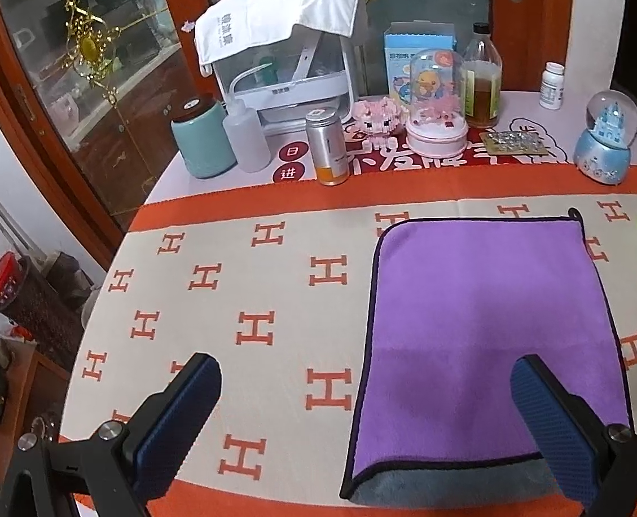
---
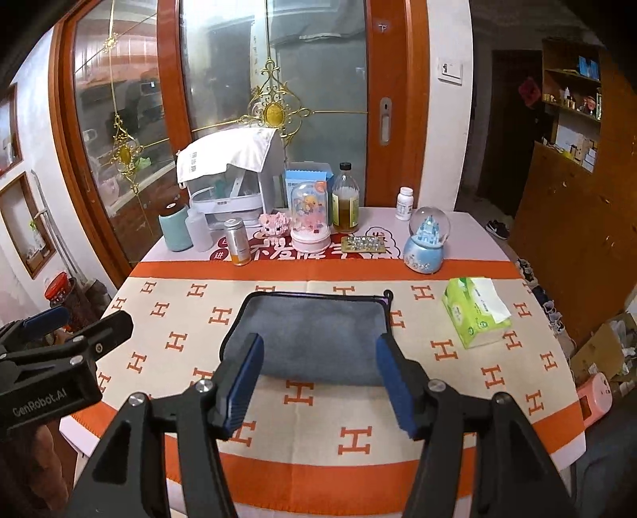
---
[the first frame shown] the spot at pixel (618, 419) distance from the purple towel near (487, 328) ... 18.2 cm
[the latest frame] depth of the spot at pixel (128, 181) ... 79.9 cm
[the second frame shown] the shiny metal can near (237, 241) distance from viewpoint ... 55.6 cm
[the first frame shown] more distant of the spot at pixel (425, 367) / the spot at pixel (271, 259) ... the spot at pixel (271, 259)
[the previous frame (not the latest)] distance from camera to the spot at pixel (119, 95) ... 79.3 cm
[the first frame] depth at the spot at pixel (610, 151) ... 36.9 cm
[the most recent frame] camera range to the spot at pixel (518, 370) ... 32.8 cm
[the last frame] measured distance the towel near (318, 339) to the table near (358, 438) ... 18.5 cm
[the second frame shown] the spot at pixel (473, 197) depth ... 279.4 cm
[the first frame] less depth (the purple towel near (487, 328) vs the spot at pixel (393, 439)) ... the spot at pixel (393, 439)
